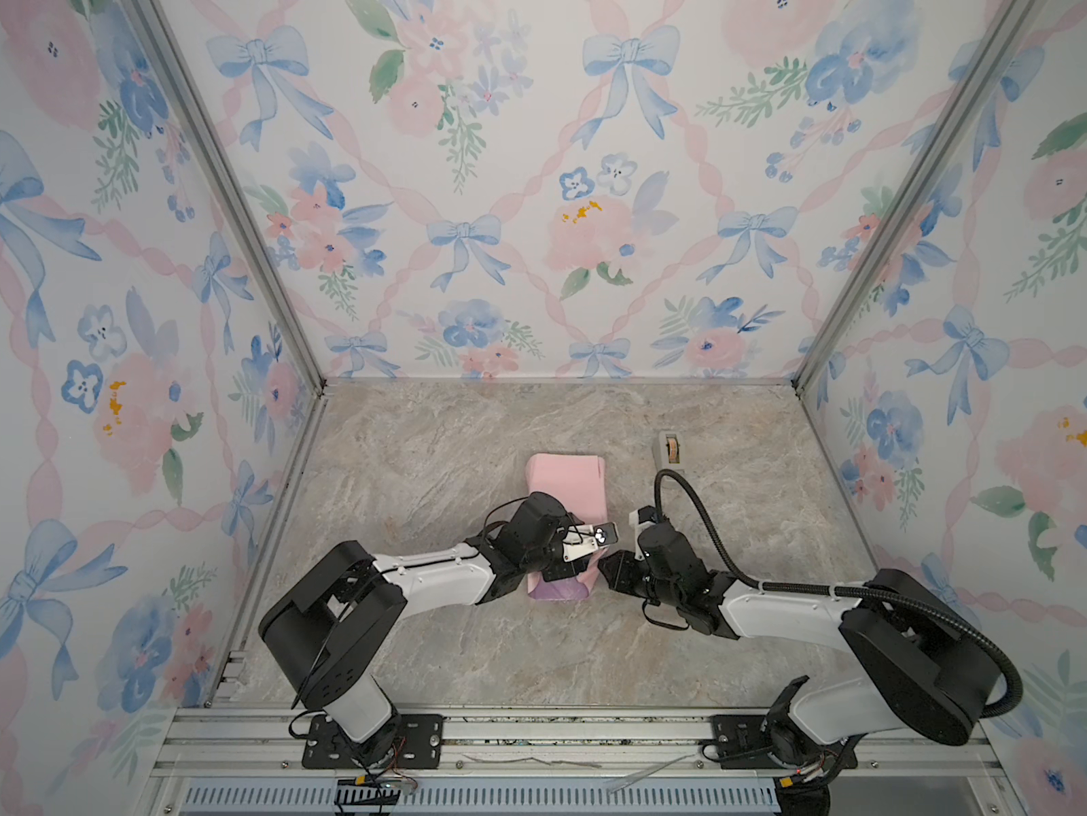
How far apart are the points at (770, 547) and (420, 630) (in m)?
0.668
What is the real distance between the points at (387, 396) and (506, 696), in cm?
72.4
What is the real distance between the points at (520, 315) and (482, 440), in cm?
29.6
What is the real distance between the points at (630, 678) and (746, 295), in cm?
81.8
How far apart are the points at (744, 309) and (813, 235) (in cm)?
19.4
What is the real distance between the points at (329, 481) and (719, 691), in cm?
82.6
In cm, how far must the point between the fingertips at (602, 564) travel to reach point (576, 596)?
7.3
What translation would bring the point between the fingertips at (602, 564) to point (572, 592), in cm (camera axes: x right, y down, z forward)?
-5.4, 5.0, -0.4
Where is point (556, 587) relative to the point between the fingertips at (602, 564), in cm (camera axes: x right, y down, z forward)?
-8.3, 4.4, 0.6
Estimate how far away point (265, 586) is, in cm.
93.4
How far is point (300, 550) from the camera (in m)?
0.959
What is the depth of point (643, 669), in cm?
82.9
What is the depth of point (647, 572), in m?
0.782
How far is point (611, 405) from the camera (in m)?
1.206
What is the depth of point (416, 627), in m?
0.872
